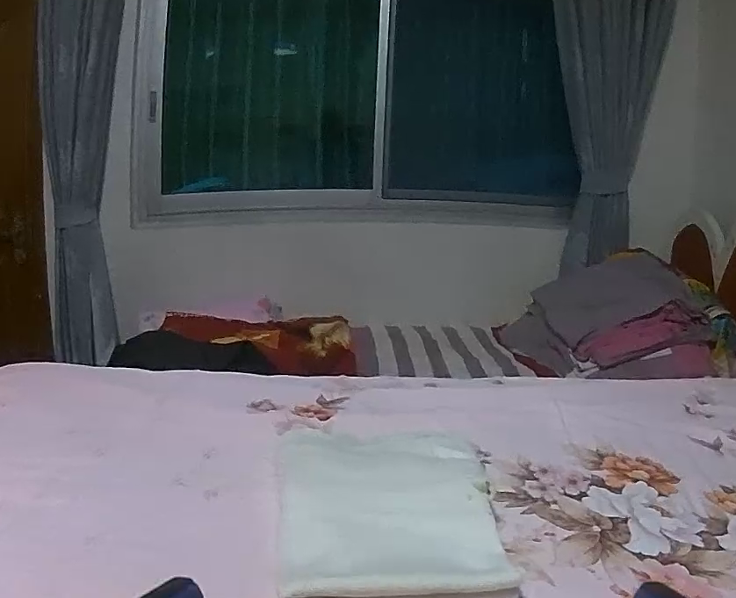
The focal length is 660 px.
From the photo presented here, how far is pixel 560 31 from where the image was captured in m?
2.228

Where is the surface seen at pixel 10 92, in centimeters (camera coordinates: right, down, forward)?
(-130.0, -81.3, 206.4)

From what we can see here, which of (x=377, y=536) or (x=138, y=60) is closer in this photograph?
(x=377, y=536)

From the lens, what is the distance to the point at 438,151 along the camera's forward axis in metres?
2.361

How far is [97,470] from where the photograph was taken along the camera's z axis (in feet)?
1.973

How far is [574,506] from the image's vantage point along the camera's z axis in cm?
56.0

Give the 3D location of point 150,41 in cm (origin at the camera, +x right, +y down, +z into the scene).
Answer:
(-79.6, -96.8, 218.0)

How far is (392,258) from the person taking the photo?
2354 millimetres

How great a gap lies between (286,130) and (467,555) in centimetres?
207.0

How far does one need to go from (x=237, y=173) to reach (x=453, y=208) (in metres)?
0.786

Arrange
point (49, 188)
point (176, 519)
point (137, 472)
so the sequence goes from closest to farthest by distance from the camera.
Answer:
point (176, 519), point (137, 472), point (49, 188)

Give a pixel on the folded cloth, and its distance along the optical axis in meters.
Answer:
(388, 529), 0.463 meters

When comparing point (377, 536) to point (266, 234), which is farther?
point (266, 234)

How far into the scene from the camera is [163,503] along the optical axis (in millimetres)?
545

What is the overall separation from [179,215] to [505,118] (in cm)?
122.9

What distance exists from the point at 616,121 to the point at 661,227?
447mm

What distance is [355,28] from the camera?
2273 mm

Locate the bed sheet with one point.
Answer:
[41, 502]

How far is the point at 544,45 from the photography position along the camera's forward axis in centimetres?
232.0
